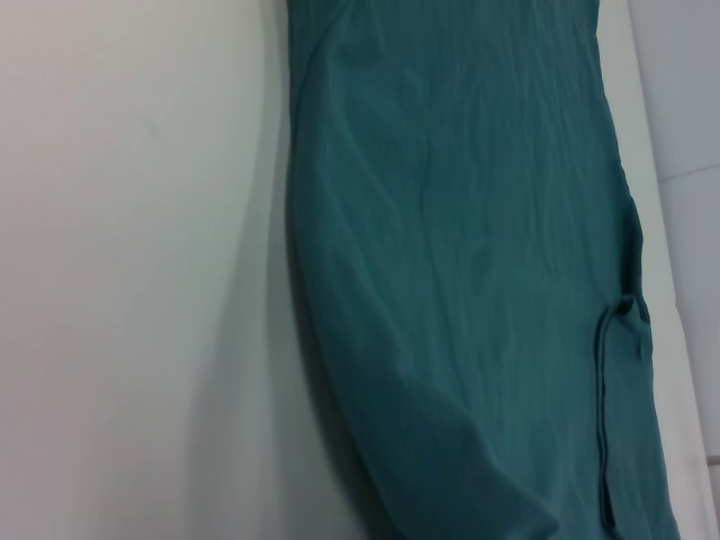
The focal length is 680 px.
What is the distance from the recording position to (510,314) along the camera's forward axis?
34.9 centimetres

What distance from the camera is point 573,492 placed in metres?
0.371

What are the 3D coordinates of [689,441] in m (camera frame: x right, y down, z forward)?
(0.356, 0.177, 0.733)

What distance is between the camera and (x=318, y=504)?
19.6 cm

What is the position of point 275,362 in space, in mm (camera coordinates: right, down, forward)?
(-22, 25, 193)

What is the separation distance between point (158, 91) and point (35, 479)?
9.8 centimetres

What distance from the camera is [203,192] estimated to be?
18.3 cm

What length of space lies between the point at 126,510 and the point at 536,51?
1.514 feet

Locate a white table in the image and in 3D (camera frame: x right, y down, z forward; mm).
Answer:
[135,280], at (-50, 1, 158)

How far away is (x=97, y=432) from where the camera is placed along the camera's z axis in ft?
0.465

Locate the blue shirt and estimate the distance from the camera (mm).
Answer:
(473, 259), 323 mm

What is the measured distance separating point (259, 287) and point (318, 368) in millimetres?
34

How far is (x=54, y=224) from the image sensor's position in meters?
0.143

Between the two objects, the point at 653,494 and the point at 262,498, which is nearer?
the point at 262,498

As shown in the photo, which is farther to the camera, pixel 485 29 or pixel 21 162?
pixel 485 29

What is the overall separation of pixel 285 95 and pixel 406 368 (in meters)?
0.098

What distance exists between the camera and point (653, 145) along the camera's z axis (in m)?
0.967

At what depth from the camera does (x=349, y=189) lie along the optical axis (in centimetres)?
23.3

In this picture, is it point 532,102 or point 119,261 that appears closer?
point 119,261
